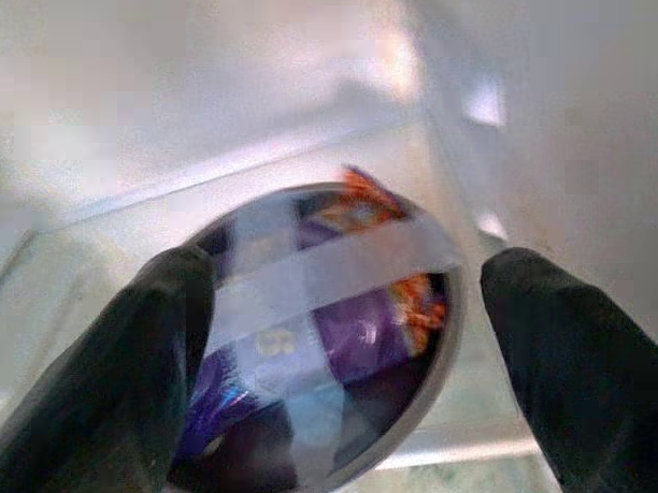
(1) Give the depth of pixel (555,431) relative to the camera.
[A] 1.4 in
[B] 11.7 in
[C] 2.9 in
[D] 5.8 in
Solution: [C] 2.9 in
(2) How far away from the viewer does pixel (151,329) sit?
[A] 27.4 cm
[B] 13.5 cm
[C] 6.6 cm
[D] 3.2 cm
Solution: [C] 6.6 cm
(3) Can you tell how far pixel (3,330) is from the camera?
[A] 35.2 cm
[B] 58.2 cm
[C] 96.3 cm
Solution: [A] 35.2 cm
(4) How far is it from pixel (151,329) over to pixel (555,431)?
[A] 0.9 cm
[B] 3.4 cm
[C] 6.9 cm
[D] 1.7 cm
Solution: [C] 6.9 cm
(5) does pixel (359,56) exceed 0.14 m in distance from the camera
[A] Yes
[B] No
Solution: [A] Yes
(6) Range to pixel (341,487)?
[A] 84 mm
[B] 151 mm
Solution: [B] 151 mm
